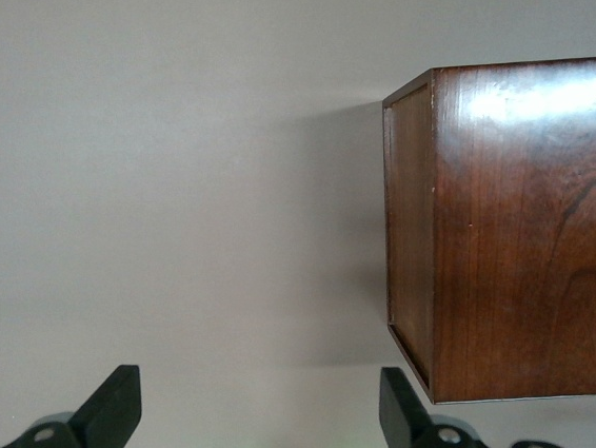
For this image, determine the depth of the surface at (515, 297). (in mm) A rough figure will do. Don't use digits.
=> Four hundred seventeen millimetres.
For this image, determine the depth of the surface at (200, 101). (in mm) A rough figure will do. Don't use digits.
=> Five hundred eighty-eight millimetres.
For this image, determine the depth of the surface at (421, 42). (in mm) A rough figure will do. Don't use digits.
=> Five hundred eighty-one millimetres.
For this image, determine the depth of the surface at (383, 393). (in mm) A rough figure will do. Don't use digits.
=> One hundred fifty-two millimetres.
For this image, determine the depth of the surface at (234, 237). (in mm) A rough figure will do. Don't use digits.
=> Six hundred eighteen millimetres.
For this image, determine the depth of the surface at (187, 30). (in mm) A rough figure will do. Don't use digits.
=> Five hundred seventy-four millimetres.
How far away does the surface at (200, 127) sit from the point where this was shot, in mm? A rough figure will do. Don't use digits.
=> Five hundred ninety-three millimetres.
How far does the surface at (187, 30) sit from the surface at (421, 42), in mm? A rough figure will do. Don't use digits.
=> Three hundred twenty-nine millimetres.
